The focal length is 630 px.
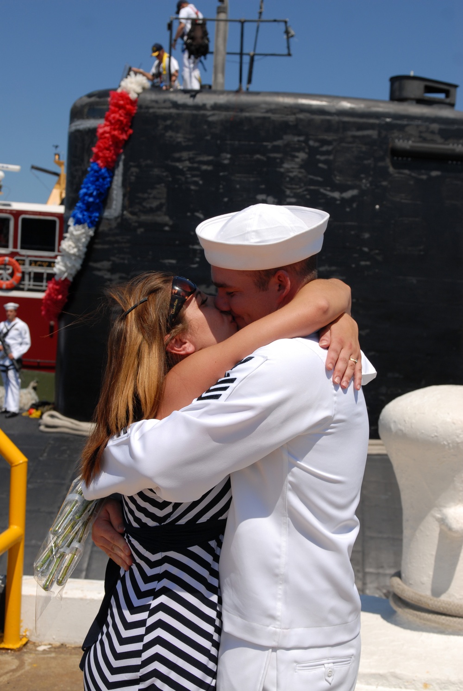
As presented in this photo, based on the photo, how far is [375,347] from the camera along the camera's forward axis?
219 inches

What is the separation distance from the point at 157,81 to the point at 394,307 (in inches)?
119

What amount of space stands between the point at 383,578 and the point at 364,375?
299cm

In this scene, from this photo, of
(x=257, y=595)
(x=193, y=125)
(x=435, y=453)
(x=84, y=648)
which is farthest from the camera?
(x=193, y=125)

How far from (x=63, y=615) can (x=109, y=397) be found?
2304 millimetres

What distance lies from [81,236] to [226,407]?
4740 millimetres

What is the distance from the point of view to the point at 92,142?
19.0 feet

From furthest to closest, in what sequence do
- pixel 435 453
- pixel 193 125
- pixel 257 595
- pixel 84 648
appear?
1. pixel 193 125
2. pixel 435 453
3. pixel 84 648
4. pixel 257 595

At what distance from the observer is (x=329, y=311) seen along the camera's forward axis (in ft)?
4.97

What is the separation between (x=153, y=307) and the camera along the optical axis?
1.59 m

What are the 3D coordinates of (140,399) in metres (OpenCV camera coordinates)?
(-0.22, 0.13, 1.53)

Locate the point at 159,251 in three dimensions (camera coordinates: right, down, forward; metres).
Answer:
(-0.64, -0.83, 5.61)

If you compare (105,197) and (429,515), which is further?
(105,197)

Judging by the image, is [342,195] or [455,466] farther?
[342,195]

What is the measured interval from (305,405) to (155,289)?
0.53 meters

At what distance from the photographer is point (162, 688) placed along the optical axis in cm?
136

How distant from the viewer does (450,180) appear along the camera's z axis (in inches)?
216

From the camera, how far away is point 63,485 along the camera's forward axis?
16.9ft

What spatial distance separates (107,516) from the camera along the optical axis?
66.1 inches

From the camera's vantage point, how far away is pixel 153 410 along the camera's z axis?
5.00ft

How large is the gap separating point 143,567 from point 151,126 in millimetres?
4745

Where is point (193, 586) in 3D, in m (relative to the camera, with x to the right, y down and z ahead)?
(-0.08, 0.54, 1.42)
